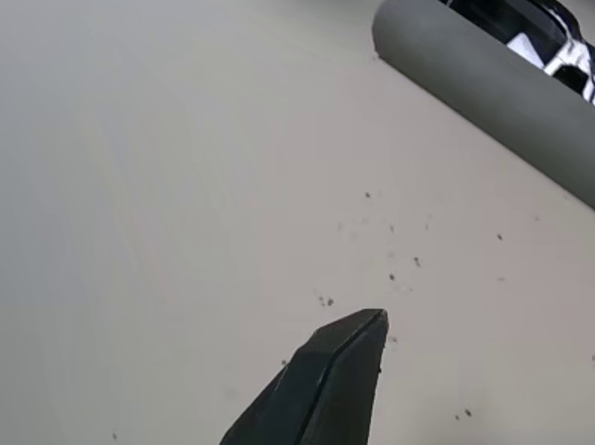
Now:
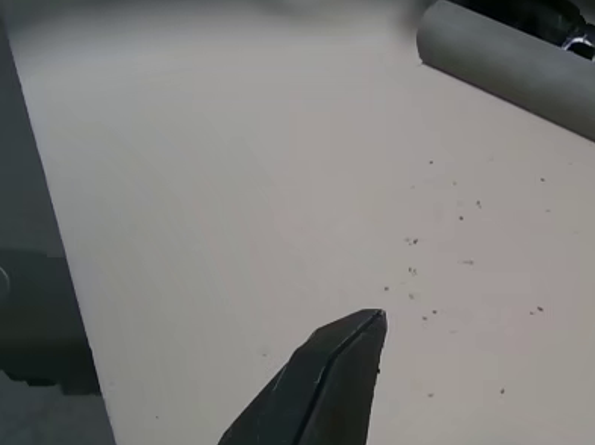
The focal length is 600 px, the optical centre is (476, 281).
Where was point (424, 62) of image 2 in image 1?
[380, 57]
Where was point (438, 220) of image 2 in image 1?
[361, 279]
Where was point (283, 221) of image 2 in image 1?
[167, 259]
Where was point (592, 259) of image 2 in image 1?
[542, 355]
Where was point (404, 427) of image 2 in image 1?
out of view
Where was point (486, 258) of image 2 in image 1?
[413, 339]
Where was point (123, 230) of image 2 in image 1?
out of view
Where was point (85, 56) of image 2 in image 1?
out of view
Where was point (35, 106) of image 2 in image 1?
out of view
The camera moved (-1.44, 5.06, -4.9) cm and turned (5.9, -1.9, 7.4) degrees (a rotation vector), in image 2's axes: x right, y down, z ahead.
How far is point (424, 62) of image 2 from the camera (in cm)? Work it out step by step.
Match in image 1: (380, 57)
Lens distortion: small
With the camera's turn undone = (380, 57) rotated by (-5.9, 1.9, -7.4) degrees = (380, 138)
Disparity in y = 138 - 62 = 76 px
Pixels from centre = 138 - 281 = -143 px
Depth = (focal length · move down - pixels from centre · move ahead) / disparity = (600 · 5.06 - (-143) · (-4.9)) / 76 = (3036 - 700.7) / 76 = 2335.3 / 76 = 30.7 cm
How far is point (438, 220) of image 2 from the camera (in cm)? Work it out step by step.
Match in image 1: (361, 279)
Lens distortion: small
With the camera's turn undone = (361, 279) rotated by (-5.9, 1.9, -7.4) degrees = (386, 354)
Disparity in y = 354 - 220 = 134 px
Pixels from centre = 354 - 281 = 73 px
Depth = (focal length · move down - pixels from centre · move ahead) / disparity = (600 · 5.06 - 73 · (-4.9)) / 134 = (3036 - (-357.7)) / 134 = 3393.7 / 134 = 25.3 cm
